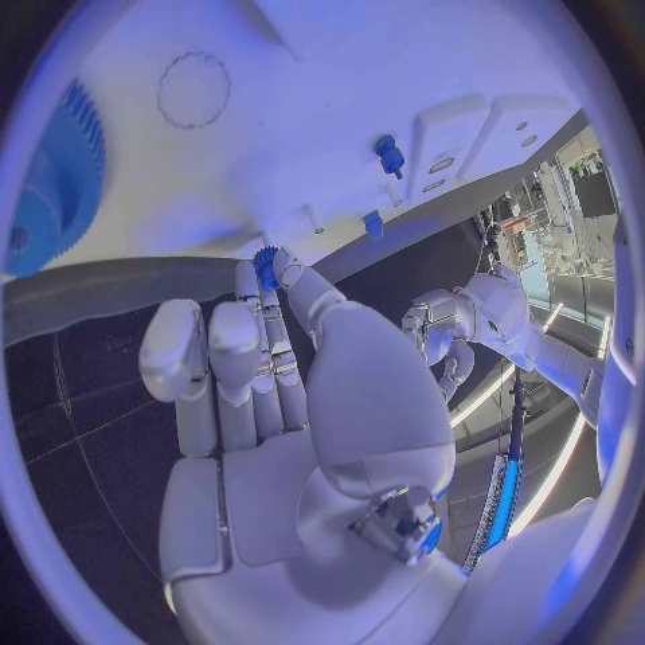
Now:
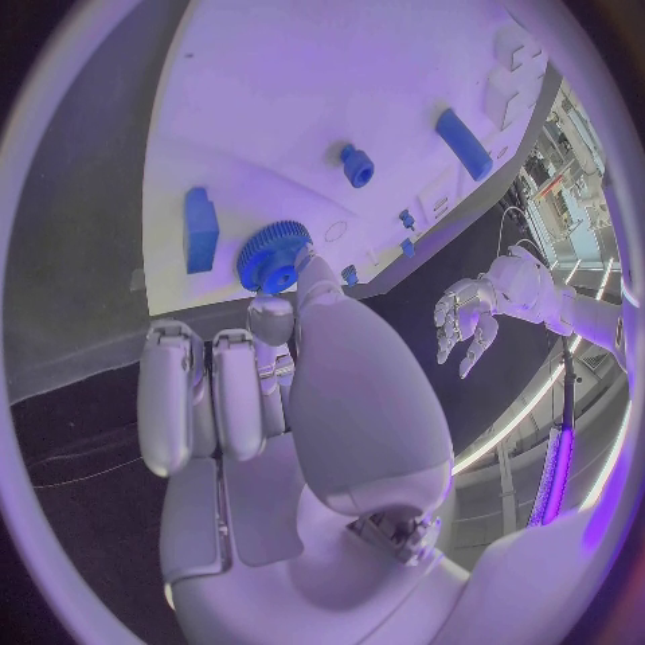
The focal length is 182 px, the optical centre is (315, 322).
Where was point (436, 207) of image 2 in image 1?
[434, 167]
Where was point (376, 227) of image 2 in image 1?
[328, 147]
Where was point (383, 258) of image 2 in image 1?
[334, 231]
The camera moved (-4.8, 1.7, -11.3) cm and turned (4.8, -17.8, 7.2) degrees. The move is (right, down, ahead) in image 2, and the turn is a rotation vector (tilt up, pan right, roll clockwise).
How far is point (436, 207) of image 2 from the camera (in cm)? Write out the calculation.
Same point in image 1: (434, 167)
Lens distortion: too large to triangulate
Estimated depth: about 20.1 cm
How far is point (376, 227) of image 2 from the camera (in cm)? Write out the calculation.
Same point in image 1: (328, 147)
Lens distortion: too large to triangulate
Estimated depth: about 19.7 cm
